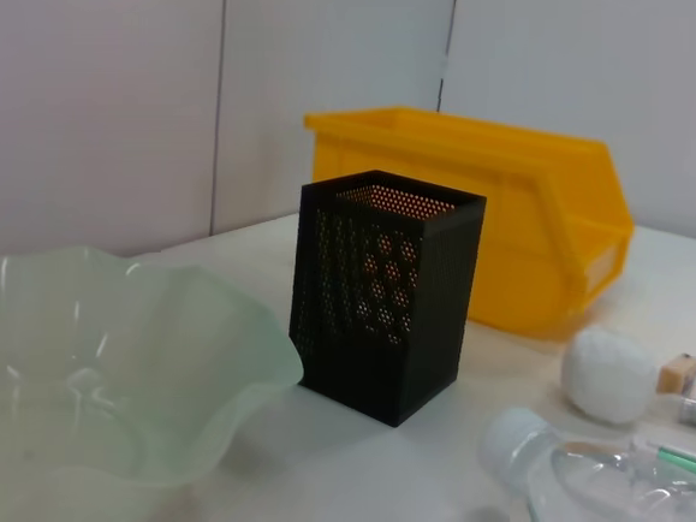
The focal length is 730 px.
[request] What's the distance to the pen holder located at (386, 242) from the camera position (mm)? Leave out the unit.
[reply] 343
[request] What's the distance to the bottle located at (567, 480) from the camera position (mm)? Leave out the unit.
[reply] 268
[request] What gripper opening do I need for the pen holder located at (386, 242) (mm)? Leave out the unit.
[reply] 95
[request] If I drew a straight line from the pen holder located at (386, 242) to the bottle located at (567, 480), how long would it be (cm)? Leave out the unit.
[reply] 13.0
